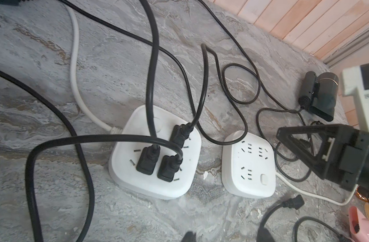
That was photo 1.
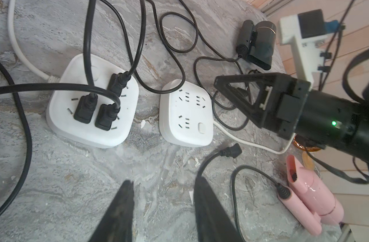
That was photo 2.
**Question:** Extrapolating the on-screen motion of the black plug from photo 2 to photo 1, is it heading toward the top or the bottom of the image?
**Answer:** the bottom

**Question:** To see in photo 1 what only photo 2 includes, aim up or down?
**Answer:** down

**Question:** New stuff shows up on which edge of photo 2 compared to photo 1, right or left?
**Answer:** right

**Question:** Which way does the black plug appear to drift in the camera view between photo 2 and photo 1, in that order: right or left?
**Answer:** right

